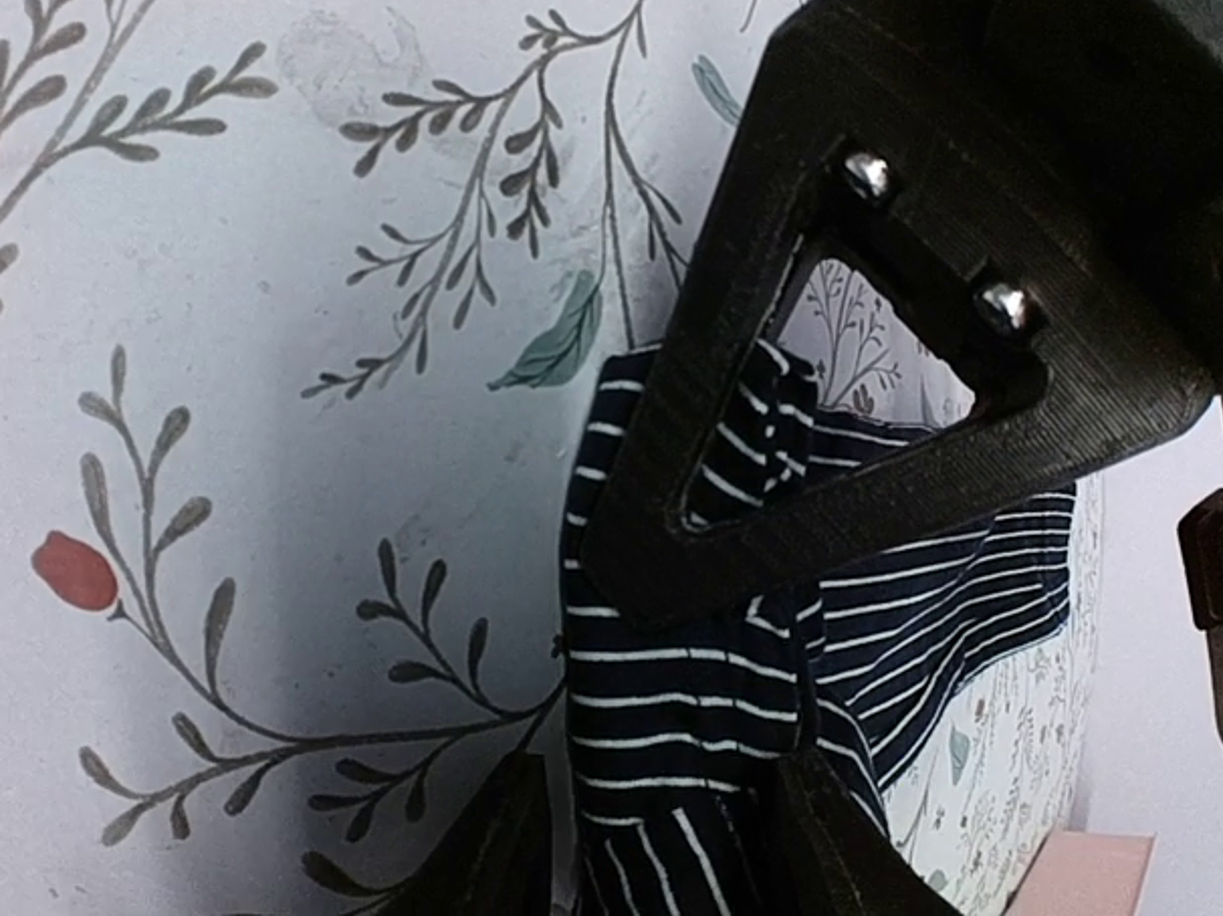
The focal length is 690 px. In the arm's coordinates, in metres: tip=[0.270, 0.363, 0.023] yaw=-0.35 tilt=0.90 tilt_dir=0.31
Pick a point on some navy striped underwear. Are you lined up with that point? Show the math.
Navy striped underwear: at (844, 664)
Where the gripper would land if it went straight down: (658, 778)
Gap right in the image ≈ 0.069 m
Gap up in the image ≈ 0.000 m
Image right, in the arm's axes = (cos(yaw), sin(yaw)) = (cos(-0.35), sin(-0.35)) = (0.939, -0.343)
Image up, in the arm's axes = (-sin(yaw), cos(yaw)) = (0.343, 0.939)
Move = gap right × image right + gap up × image up = 0.069 × (0.939, -0.343) + 0.000 × (0.343, 0.939) = (0.065, -0.024) m
Goal = tip + move = (0.270, 0.363) + (0.065, -0.024) = (0.335, 0.339) m
Distance to move = √(0.065² + (-0.024)²) = 0.069 m
Lined up (within 0.02 m)? 0.069 ≥ 0.02, so no
